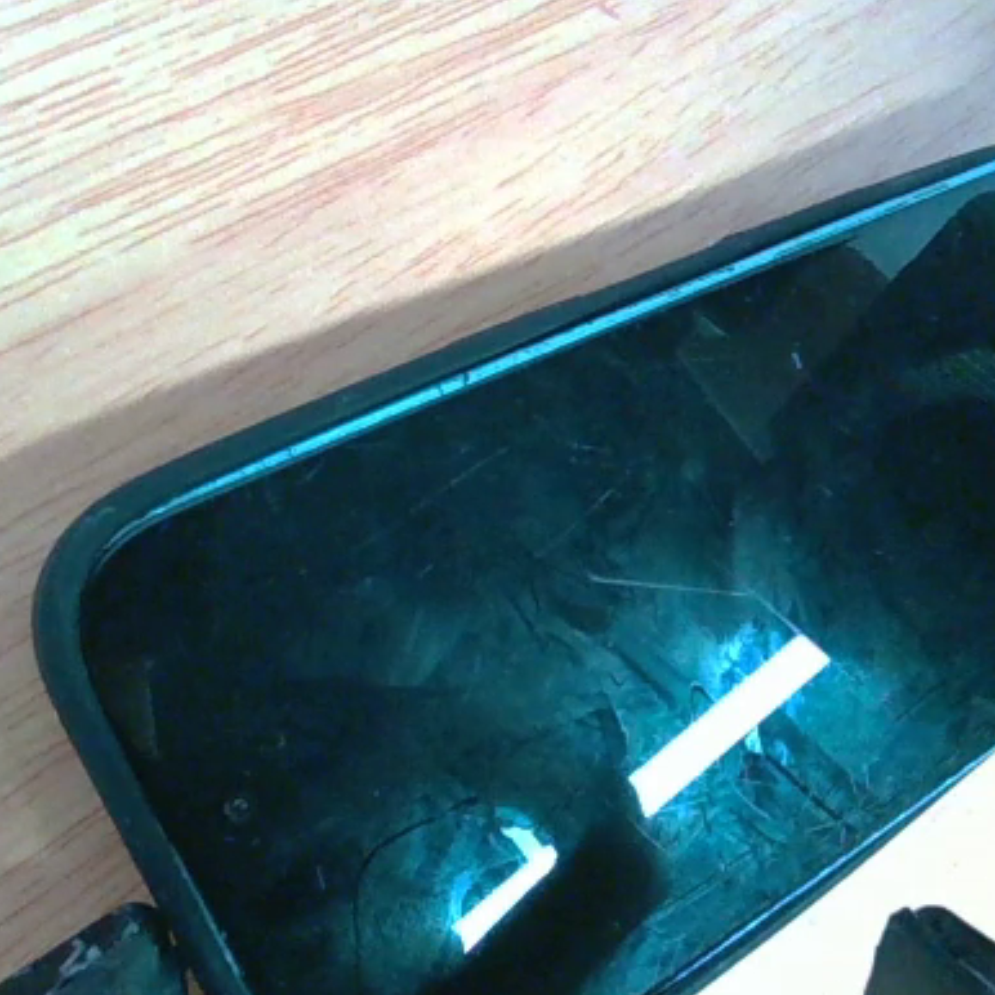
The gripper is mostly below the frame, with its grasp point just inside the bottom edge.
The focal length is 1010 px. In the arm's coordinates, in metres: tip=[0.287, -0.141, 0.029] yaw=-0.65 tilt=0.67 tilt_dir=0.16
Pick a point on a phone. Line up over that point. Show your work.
Phone: pixel (491, 686)
Where the gripper would land: (486, 931)
Gap right in the picture ≈ 0.001 m
Gap up in the picture ≈ 0.026 m
Picture right, in the arm's axes = (cos(yaw), sin(yaw)) = (cos(-0.65), sin(-0.65)) = (0.796, -0.605)
Picture up, in the arm's axes = (-sin(yaw), cos(yaw)) = (0.605, 0.796)
Move = gap right × picture right + gap up × picture up = 0.001 × (0.796, -0.605) + 0.026 × (0.605, 0.796) = (0.017, 0.020) m
Goal = tip + move = (0.287, -0.141) + (0.017, 0.020) = (0.304, -0.121) m
Length of the move = √(0.017² + 0.020²) = 0.026 m
Lined up to begin with (within 0.02 m)? 0.026 ≥ 0.02, so no
